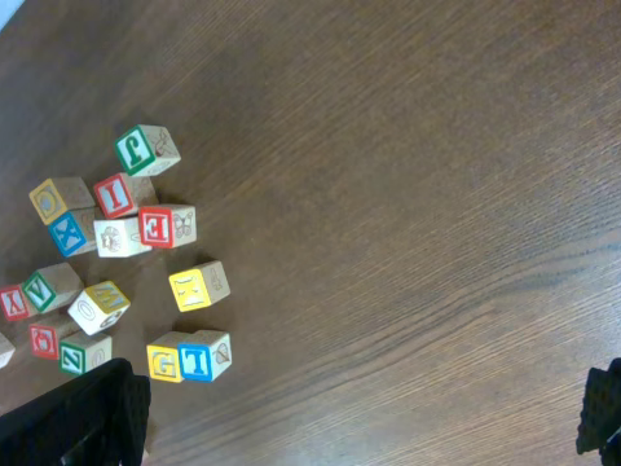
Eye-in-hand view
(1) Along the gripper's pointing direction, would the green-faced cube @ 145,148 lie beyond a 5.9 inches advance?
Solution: yes
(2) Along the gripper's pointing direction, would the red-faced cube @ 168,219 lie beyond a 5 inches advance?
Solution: yes
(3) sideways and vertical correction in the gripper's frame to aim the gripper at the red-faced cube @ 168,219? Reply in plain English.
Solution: Aligning the claw with the red-faced cube @ 168,219 in the tool frame takes 5 inches to the left and 2 inches down.
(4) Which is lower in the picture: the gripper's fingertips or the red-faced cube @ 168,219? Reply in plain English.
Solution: The gripper's fingertips are lower in the picture.
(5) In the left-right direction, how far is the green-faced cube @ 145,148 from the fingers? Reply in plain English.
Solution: In the left-right direction, the green-faced cube @ 145,148 is displaced from the claw by 6 inches to the left.
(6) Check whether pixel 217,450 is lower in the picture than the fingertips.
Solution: Yes.
